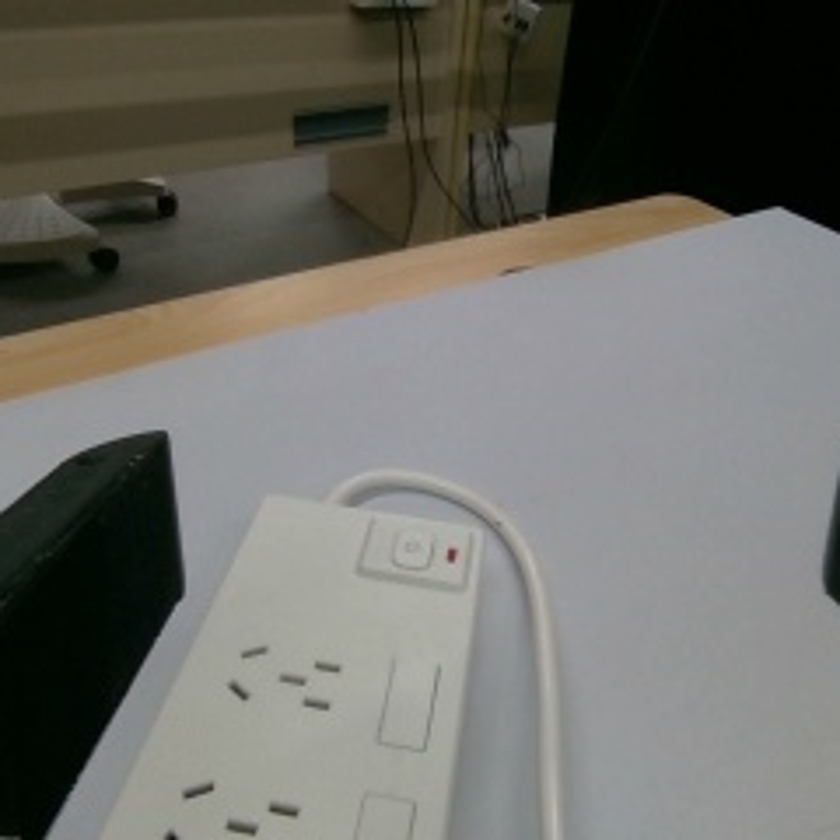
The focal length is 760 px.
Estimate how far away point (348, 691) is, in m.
0.225
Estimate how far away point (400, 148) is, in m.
1.725
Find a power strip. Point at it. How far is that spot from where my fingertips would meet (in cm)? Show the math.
Where the fingertips would meet: pixel (485, 470), depth ≈ 11.4 cm
Power strip: pixel (302, 740), depth ≈ 21.1 cm
Forward = object depth − fingertip depth = 21.1 − 11.4 = 9.7 cm
Right of the fingertips ≈ -4.3 cm
Down from the fingertips ≈ 8.2 cm
Straight-line distance = √(forward² + right² + down²) = √(9.7² + (-4.3)² + 8.2²) = 13.4 cm
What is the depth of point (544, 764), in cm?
22.1
